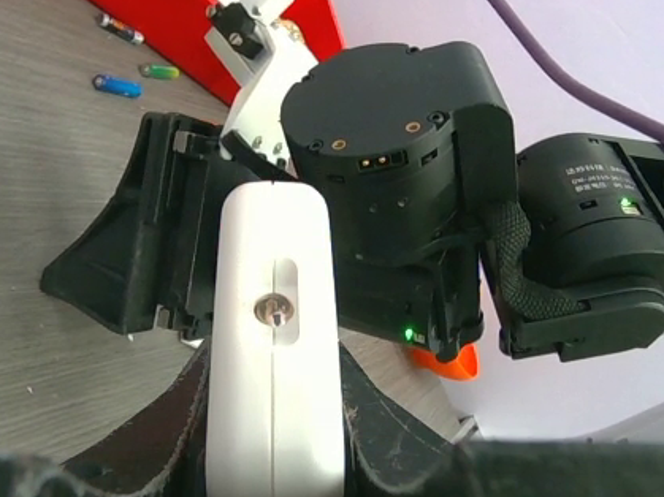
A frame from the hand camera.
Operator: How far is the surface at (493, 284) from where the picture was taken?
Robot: About 235 millimetres from the camera.
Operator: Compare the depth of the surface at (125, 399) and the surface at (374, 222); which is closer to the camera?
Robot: The surface at (374, 222), it seems.
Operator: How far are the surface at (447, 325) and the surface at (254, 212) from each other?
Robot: Just about 165 millimetres.
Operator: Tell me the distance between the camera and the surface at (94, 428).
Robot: Close to 307 millimetres.
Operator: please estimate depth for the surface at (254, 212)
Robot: It's about 91 millimetres away.
